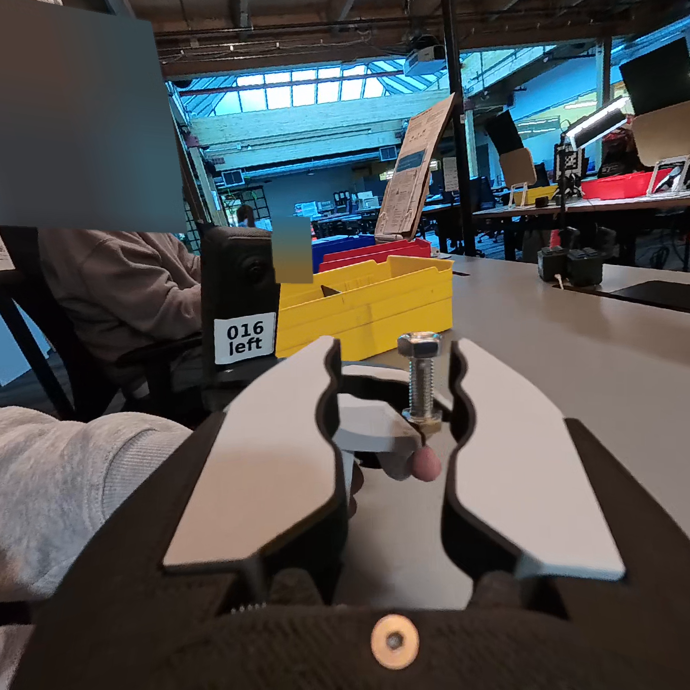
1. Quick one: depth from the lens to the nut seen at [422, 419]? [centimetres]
15.5 centimetres
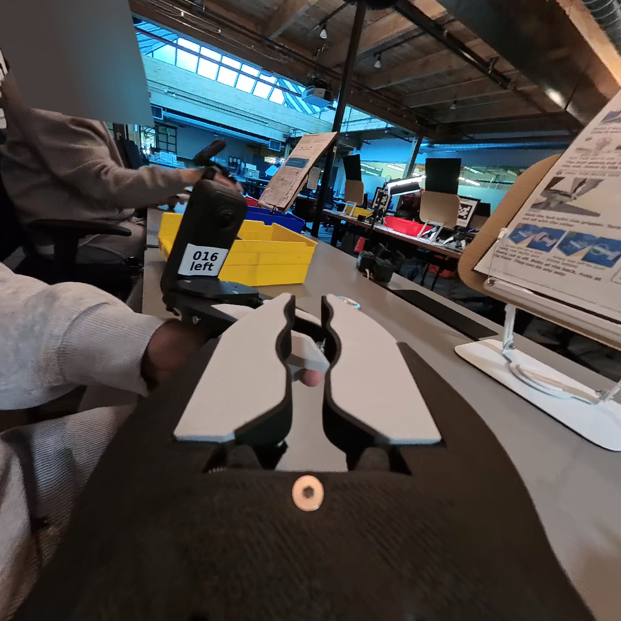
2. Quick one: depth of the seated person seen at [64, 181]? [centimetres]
74.2 centimetres
